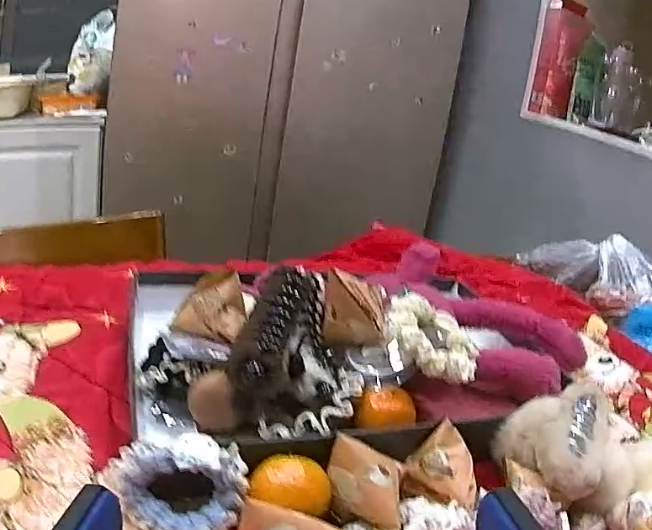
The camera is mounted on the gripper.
> Check if the spot at 39,85 is closer to camera than the magenta plush toy at 521,372.
No
> distance from camera to the cream plush toy at 619,480? Round it.
Approximately 25 cm
> Need depth of the blue-grey scrunchie at 177,493 from the camera. Round it.
Approximately 23 cm
> Is the dark tray at 148,354 in front of the spot at 437,286, as seen from the camera?
Yes
